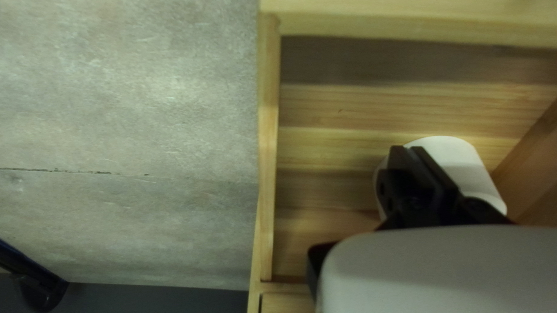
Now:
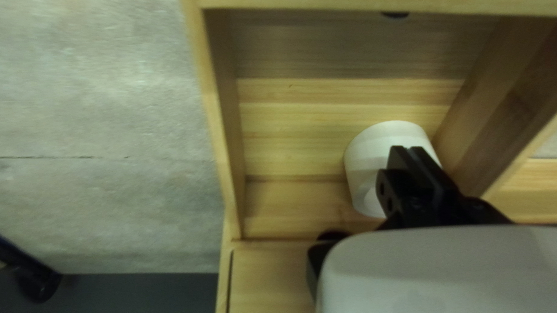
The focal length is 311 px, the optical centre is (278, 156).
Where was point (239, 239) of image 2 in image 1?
[270, 280]
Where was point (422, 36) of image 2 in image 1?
[503, 63]
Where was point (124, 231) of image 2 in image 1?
[136, 246]
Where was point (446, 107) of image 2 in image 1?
[516, 140]
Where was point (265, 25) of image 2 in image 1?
[322, 43]
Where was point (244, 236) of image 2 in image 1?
[274, 274]
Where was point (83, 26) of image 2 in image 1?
[113, 37]
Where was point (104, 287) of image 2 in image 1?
[111, 298]
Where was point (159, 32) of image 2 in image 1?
[198, 46]
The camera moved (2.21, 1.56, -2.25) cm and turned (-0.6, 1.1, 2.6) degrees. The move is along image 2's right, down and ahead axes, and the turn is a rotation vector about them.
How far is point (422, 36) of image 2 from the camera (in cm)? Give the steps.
Match in image 1: (503, 63)
Lens distortion: small
Corrected for the turn = (503, 63) rotated by (0.6, -1.1, -2.6) degrees = (490, 51)
Shift in x = 490 - 422 = 68 px
Pixels from centre = 490 - 278 = 212 px
Depth = (focal length * move right - pixels from centre * move ahead) / shift = (311 * 2.21 - 212 * (-2.25)) / 68 = (687.31 - (-477)) / 68 = 1164.31 / 68 = 17.1 cm
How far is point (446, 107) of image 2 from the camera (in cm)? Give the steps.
Match in image 1: (516, 140)
Lens distortion: small
Corrected for the turn = (516, 140) rotated by (0.6, -1.1, -2.6) degrees = (506, 126)
Shift in x = 506 - 446 = 60 px
Pixels from centre = 506 - 278 = 228 px
Depth = (focal length * move right - pixels from centre * move ahead) / shift = (311 * 2.21 - 228 * (-2.25)) / 60 = (687.31 - (-513)) / 60 = 1200.31 / 60 = 20.0 cm
